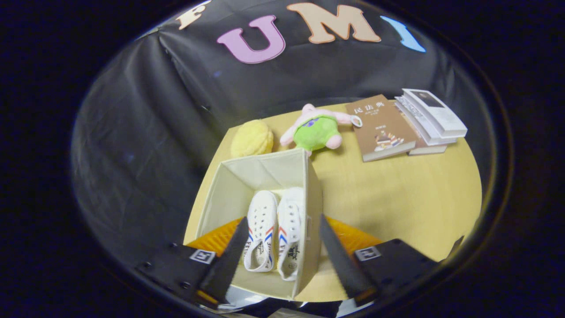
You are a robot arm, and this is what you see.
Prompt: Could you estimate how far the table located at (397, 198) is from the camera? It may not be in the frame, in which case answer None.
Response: 26.7cm

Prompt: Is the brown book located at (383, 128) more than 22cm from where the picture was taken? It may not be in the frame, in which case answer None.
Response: Yep

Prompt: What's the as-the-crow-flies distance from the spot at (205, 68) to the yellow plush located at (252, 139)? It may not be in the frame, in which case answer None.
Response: 63.4cm

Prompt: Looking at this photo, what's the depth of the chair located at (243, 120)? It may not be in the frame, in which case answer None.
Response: None

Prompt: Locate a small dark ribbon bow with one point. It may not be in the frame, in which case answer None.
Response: None

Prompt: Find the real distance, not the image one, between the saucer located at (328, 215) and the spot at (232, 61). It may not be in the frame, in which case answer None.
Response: None

